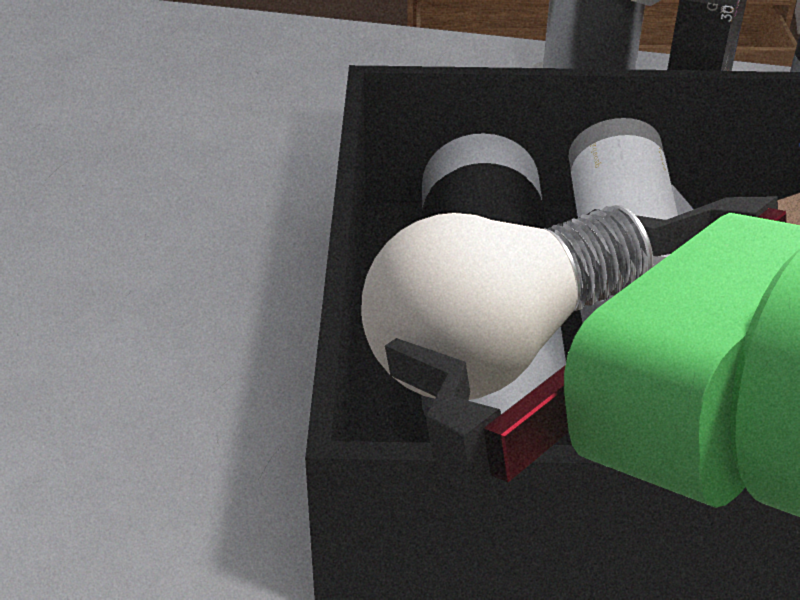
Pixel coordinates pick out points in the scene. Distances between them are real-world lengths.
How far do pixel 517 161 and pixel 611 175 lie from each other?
126 mm

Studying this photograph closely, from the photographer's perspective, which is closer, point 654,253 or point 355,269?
point 654,253

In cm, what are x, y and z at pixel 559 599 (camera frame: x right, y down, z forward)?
(8.5, 16.0, 59.6)

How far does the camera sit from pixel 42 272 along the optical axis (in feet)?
2.740

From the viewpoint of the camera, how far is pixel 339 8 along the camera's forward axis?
297.2 centimetres

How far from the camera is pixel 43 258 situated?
849 mm

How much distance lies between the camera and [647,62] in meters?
1.106

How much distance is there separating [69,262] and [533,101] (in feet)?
1.221

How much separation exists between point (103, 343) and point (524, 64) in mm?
533

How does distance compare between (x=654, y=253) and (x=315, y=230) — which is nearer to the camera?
(x=654, y=253)

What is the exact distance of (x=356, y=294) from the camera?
2.554 ft

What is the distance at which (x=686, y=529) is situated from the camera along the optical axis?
0.558m

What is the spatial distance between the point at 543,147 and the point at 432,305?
60.7 centimetres

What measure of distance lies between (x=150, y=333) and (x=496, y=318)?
1.759 feet

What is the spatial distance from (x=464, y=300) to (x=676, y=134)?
0.623m

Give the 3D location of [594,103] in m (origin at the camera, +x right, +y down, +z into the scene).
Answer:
(0.147, -0.149, 0.844)

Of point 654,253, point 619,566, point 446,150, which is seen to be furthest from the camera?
point 446,150

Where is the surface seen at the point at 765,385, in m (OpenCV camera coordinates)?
(0.075, 0.017, 0.228)

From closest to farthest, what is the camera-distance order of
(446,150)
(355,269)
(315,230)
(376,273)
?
(376,273)
(355,269)
(446,150)
(315,230)

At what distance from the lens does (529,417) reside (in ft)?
0.805

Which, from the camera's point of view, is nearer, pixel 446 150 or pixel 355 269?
pixel 355 269

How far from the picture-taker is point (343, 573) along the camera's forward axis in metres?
0.585

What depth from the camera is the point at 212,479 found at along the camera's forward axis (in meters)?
0.678
